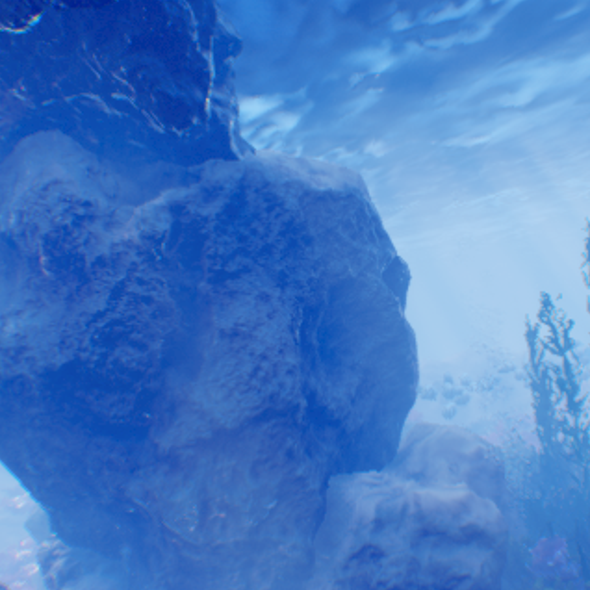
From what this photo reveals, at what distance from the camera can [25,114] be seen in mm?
10175

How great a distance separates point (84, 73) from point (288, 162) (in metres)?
4.70

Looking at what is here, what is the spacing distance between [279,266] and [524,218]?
4413 centimetres

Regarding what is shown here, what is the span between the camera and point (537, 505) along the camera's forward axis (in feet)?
44.0

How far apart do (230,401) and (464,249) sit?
65365mm

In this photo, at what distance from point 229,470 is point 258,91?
986 cm

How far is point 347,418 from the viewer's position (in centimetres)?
1284

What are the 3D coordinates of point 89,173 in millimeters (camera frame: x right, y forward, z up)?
(-3584, 11117, 2190)

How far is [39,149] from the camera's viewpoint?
11.0 meters

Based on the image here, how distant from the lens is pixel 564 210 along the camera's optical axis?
49.5m

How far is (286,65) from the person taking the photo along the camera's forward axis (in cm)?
1454

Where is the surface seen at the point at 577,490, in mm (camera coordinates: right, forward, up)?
(7274, 14503, -5002)

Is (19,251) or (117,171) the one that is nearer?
(19,251)

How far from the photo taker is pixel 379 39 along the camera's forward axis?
13728 millimetres

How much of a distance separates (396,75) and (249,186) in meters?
6.76

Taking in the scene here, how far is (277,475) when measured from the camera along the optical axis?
11.1 m

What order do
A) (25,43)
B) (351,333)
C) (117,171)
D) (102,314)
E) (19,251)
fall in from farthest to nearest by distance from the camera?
(351,333)
(117,171)
(19,251)
(102,314)
(25,43)

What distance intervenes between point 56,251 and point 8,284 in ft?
4.28

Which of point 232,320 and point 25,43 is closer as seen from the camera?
point 25,43

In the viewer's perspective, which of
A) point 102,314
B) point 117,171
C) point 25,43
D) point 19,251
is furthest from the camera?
point 117,171

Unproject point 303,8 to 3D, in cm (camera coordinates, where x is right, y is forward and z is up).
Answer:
(22, 1200, 583)

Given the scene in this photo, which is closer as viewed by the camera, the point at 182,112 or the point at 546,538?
the point at 182,112

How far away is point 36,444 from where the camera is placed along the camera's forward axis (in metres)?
11.7
